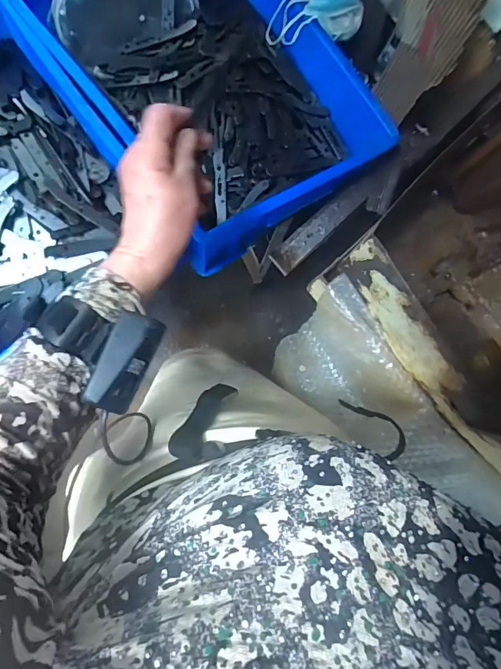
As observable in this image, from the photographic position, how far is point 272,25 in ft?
1.857

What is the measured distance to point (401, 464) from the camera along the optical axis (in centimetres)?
56.3

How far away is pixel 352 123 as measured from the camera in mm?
578

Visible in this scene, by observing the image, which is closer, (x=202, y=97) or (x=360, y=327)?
(x=360, y=327)

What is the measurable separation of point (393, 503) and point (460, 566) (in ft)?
0.137

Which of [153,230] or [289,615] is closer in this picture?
[289,615]

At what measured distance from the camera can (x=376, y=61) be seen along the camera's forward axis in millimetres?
556

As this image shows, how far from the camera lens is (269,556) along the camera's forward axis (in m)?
0.164

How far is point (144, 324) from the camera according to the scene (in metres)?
0.285

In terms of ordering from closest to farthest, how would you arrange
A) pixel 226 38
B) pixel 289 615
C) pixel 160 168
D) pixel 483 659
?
pixel 289 615 → pixel 483 659 → pixel 160 168 → pixel 226 38

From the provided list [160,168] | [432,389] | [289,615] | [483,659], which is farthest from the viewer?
[432,389]

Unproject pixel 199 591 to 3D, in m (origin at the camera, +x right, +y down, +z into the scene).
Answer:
(-0.019, 0.095, 0.151)

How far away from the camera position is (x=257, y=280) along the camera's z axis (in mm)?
1154

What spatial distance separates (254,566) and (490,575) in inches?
4.75

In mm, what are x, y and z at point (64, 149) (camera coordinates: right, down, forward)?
(-239, -237, 542)

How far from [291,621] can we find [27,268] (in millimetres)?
506

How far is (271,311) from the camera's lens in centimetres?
129.1

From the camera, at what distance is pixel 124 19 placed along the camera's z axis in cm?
57.8

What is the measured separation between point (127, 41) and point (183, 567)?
671 mm

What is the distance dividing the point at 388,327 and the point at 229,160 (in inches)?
12.74

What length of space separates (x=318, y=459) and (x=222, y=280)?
3.701ft

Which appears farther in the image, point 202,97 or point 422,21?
point 202,97

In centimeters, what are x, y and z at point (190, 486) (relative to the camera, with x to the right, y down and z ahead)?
(-3.1, 7.8, 21.0)
